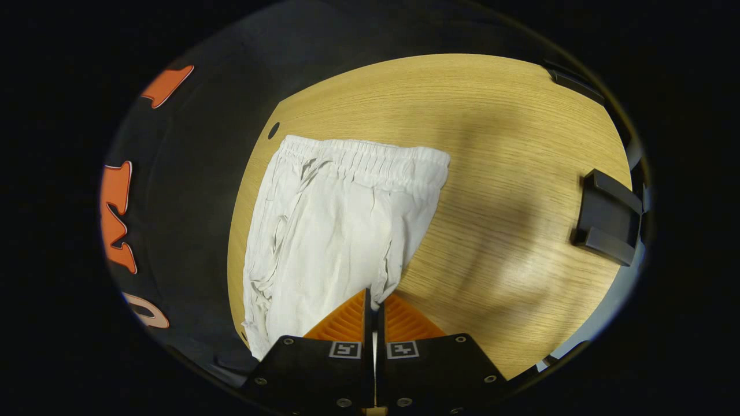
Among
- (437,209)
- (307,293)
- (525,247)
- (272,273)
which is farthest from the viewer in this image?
(272,273)

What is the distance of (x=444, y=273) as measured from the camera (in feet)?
0.384

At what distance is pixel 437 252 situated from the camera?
0.123m

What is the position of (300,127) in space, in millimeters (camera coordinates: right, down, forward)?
(-132, -181, 299)

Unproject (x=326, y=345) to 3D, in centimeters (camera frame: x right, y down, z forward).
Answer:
(-2.0, 6.8, 6.1)

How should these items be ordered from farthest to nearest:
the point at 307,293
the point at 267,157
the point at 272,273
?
the point at 267,157 > the point at 272,273 > the point at 307,293

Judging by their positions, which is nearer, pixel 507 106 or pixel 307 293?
pixel 507 106

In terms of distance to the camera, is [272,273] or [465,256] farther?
[272,273]

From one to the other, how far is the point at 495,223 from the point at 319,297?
174 mm

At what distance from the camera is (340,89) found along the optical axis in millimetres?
260

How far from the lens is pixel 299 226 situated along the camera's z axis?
0.204m

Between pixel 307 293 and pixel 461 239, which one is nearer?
pixel 461 239

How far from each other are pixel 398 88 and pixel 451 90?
0.235ft

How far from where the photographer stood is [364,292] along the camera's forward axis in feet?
0.433

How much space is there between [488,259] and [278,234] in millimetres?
251

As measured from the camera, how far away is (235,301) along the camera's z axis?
17.69 inches

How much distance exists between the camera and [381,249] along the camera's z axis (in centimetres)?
14.4

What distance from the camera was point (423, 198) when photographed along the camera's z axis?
13.4 centimetres

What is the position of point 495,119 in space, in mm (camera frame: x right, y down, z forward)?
(103, -87, 109)

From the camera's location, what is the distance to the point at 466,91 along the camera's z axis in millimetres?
127

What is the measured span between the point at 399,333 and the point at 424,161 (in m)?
0.135

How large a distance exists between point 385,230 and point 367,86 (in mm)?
241

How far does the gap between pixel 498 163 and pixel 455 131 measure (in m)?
0.048
